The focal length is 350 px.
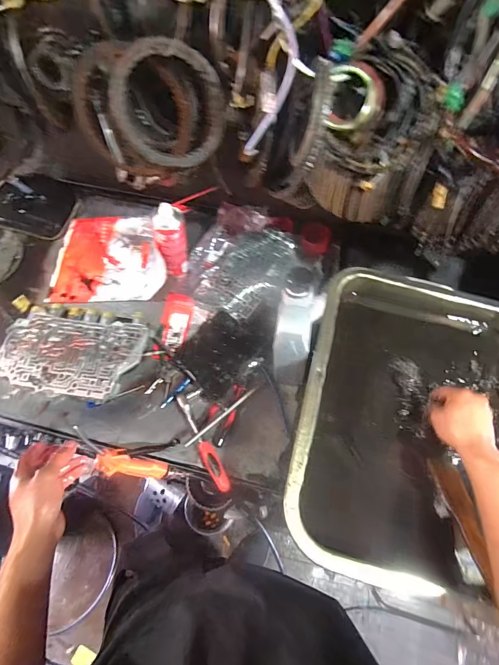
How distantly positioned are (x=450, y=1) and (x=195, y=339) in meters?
0.622

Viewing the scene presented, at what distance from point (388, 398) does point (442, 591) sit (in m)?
0.264

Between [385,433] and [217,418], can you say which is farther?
[217,418]

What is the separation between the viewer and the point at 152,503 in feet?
4.095

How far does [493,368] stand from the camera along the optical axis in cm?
63.3

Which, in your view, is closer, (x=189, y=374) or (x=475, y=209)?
(x=475, y=209)

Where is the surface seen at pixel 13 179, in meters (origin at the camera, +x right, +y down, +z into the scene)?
(-0.496, -0.322, 0.741)

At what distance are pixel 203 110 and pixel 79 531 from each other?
4.595 feet

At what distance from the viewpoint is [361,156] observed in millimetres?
485

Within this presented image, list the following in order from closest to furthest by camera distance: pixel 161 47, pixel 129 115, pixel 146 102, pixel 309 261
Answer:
1. pixel 161 47
2. pixel 129 115
3. pixel 146 102
4. pixel 309 261

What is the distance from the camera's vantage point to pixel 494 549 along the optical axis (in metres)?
0.411

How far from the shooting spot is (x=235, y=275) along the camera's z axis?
77.3cm

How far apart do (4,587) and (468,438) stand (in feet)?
1.937

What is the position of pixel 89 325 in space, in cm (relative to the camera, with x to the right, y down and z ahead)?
(-29.8, -1.3, 66.0)

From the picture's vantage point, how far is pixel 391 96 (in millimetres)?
465

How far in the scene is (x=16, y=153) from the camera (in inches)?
27.87

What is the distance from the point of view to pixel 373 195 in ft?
1.653

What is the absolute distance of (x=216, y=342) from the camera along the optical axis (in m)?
0.731

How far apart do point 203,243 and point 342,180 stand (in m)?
0.420

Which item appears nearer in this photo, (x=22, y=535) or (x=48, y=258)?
(x=22, y=535)

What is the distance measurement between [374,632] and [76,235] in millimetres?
1431

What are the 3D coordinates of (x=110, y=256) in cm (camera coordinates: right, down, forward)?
(-33.2, -18.1, 84.4)

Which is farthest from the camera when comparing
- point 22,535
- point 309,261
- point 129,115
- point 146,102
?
point 309,261
